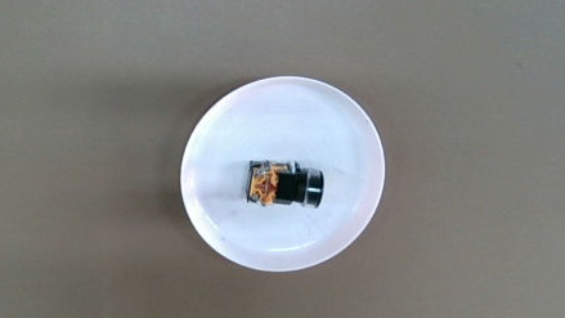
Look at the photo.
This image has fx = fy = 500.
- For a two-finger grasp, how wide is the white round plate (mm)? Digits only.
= 184
